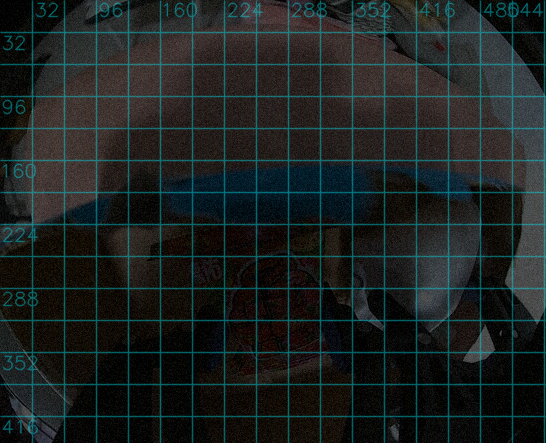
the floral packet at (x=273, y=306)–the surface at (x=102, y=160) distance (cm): 15
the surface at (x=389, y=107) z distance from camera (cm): 14
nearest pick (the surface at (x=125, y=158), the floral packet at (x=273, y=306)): floral packet at (x=273, y=306)
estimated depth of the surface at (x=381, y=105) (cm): 14
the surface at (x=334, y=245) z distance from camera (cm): 16
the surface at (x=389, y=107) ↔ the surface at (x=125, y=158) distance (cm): 22
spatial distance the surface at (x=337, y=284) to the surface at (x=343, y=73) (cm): 18
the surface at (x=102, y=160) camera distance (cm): 11
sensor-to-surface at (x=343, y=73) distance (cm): 13
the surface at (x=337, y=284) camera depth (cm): 18
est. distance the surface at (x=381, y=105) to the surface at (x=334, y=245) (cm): 13
